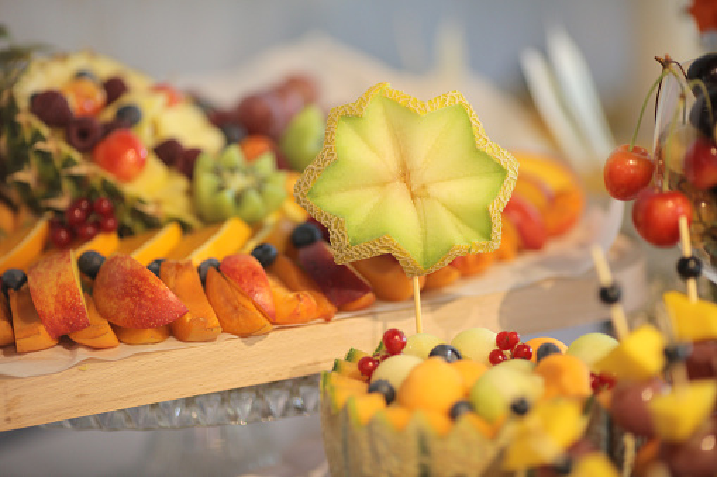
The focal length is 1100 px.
The depth at the green melon ball at column 504, row 389 is 45.8 cm.
The depth at the yellow fruit chunk at column 213, row 241 is 67.4 cm.
The green melon ball at column 504, row 389 and the fruit garnish at column 407, row 182 sit about 15.0 cm from each other.
In camera coordinates, the red cherry at column 627, row 172 has a depth of 53.0 cm.
